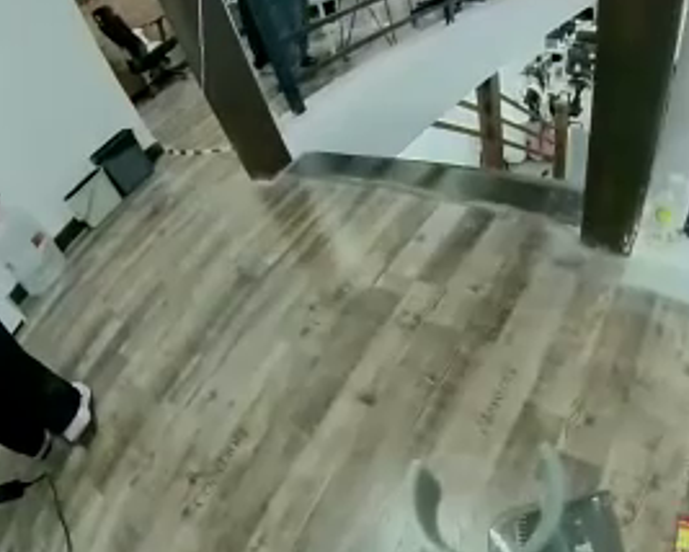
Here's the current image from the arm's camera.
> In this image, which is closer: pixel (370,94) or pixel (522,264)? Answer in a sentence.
I'd say pixel (522,264).
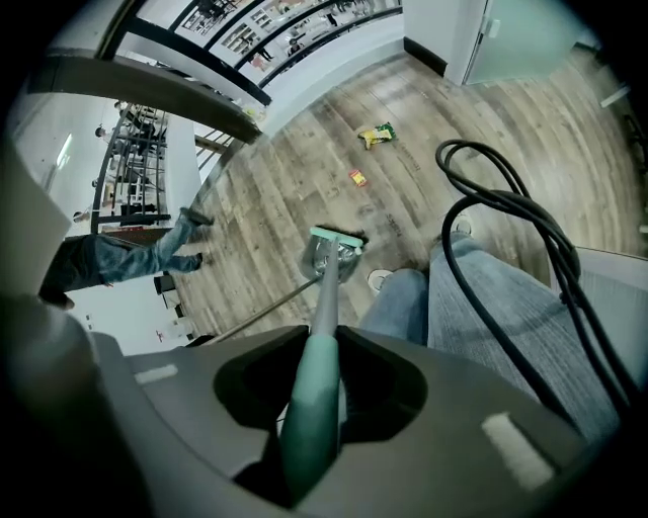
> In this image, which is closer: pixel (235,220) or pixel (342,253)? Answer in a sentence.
I'd say pixel (342,253).
